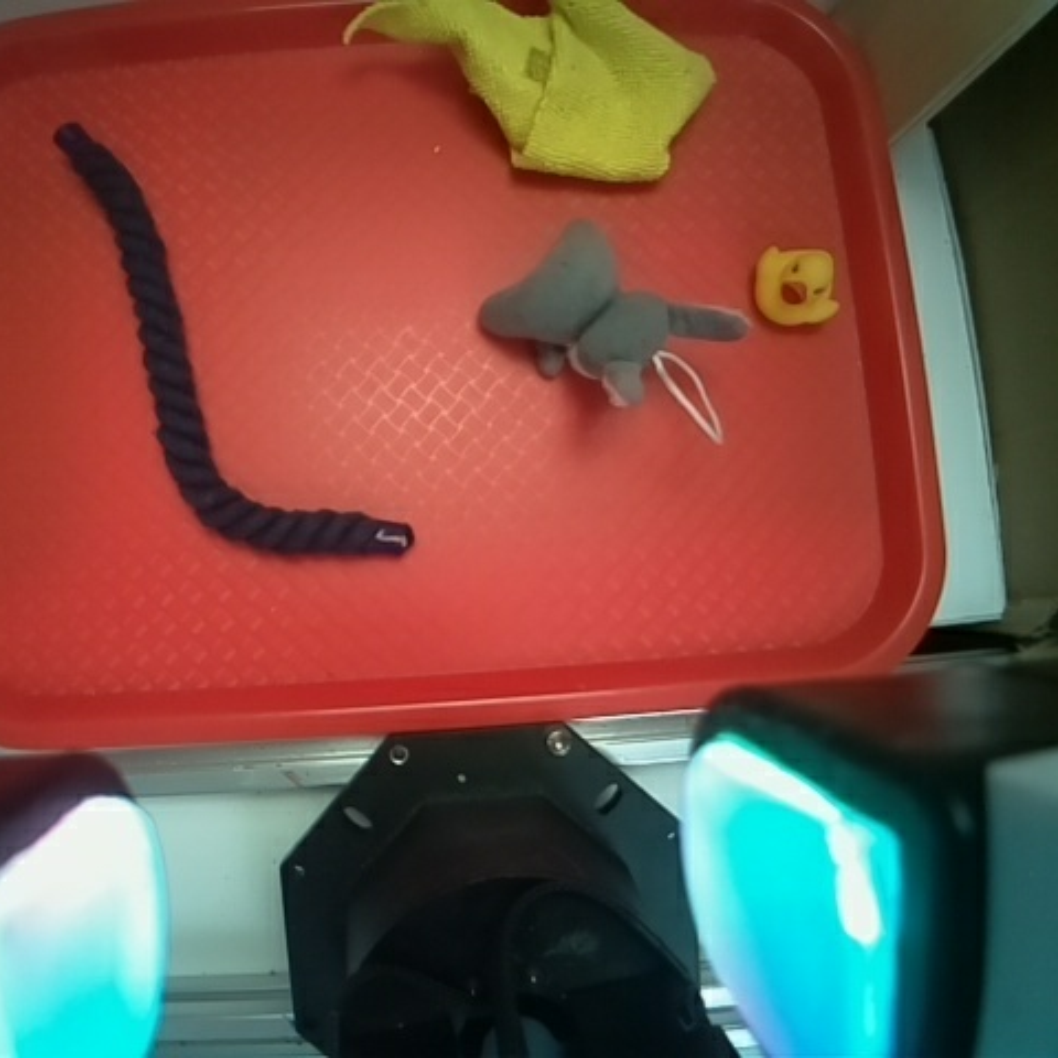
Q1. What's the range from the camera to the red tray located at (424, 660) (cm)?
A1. Approximately 28.6 cm.

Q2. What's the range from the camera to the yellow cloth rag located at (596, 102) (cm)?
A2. Approximately 28.3 cm.

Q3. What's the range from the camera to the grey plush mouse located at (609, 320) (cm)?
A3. Approximately 25.8 cm.

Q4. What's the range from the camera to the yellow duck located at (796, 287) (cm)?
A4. Approximately 27.9 cm.

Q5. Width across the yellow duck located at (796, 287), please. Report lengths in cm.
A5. I'd say 3.0 cm.

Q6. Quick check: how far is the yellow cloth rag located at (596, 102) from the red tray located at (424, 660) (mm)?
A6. Just about 233 mm.

